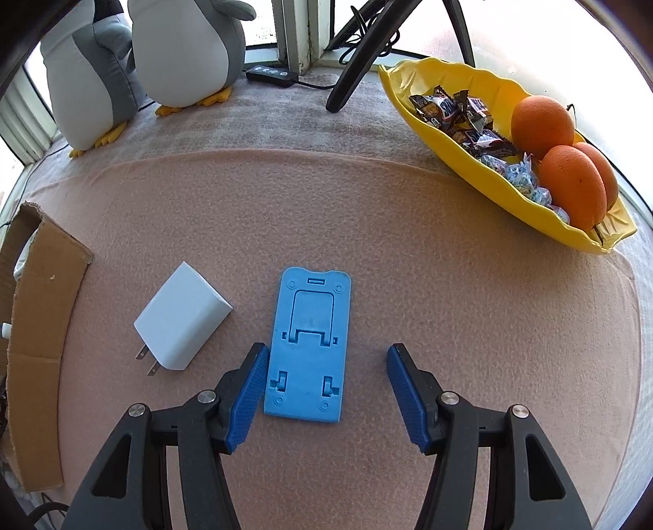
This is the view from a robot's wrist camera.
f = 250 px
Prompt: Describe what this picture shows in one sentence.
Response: A two-jawed black gripper is poised over a table with a pinkish cloth, where a white charger and a flat blue plastic item lie near a cardboard box, two penguin plushies and a yellow leaf-shaped bowl of orange fruit and candy.

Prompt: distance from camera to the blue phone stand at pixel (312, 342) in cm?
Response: 11.8 cm.

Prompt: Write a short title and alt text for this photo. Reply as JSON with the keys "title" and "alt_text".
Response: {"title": "Robot Gripper Over a Cloth-Covered Table", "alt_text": "A black gripper with blue pads above a pinkish cloth, with a white plug charger, a blue plastic object, a cardboard box, and a yellow bowl of oranges and wrapped candies."}

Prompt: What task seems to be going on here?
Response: The gripper seems to be reaching toward the blue plastic object, perhaps to pick it up.

